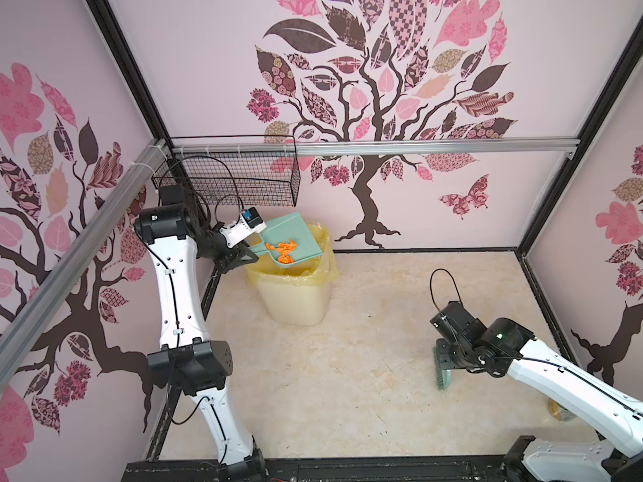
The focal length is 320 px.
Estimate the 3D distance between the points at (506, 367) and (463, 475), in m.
0.411
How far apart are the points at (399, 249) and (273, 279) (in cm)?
58.2
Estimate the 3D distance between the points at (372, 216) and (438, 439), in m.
0.744
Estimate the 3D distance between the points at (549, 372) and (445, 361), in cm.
23.6
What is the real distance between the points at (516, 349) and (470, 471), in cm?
43.4
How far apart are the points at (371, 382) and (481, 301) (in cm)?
47.9
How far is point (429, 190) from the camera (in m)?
1.089
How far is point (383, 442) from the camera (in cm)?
81.5
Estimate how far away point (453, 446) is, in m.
0.808
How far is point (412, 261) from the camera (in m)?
1.207
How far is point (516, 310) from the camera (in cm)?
106.2
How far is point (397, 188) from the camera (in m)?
1.083
